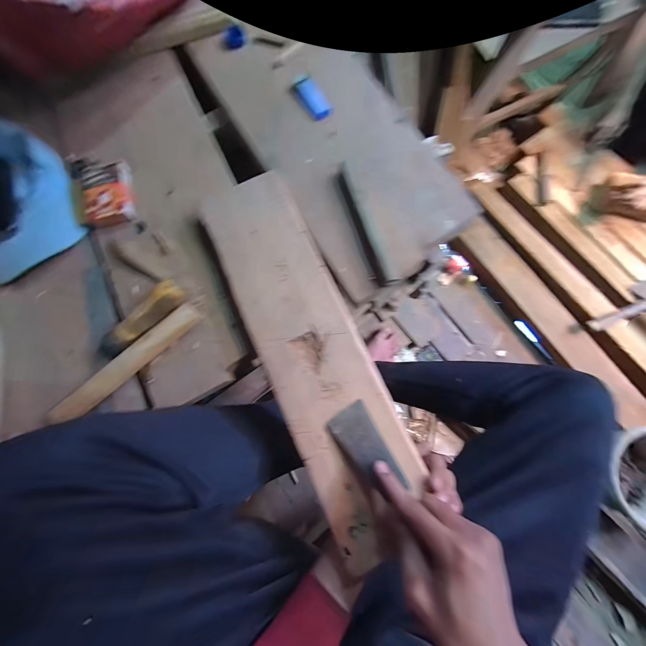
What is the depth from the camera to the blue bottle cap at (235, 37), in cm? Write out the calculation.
Opposite edges: (234, 25), (234, 50)
Physical span across the view ≈ 4.1 cm
Apparent span = 50 - 25 = 25 px
Focal length ≈ 270 px
Distance = focal length * physical span / apparent span = 270 * 4.1 / 25 = 44.3 cm
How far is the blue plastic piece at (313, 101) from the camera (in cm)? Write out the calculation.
Opposite edges: (298, 80), (325, 118)
Physical span across the view ≈ 7.2 cm
Apparent span = sqrt((325 - 298)^2 + (118 - 80)^2) = 47 px
Distance = focal length * physical span / apparent span = 270 * 7.2 / 47 = 41.4 cm
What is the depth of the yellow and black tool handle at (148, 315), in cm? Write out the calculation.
Opposite edges: (99, 351), (179, 286)
Physical span across the view ≈ 12.8 cm
Apparent span = sqrt((179 - 99)^2 + (351 - 286)^2) = 103 px
Distance = focal length * physical span / apparent span = 270 * 12.8 / 103 = 33.6 cm
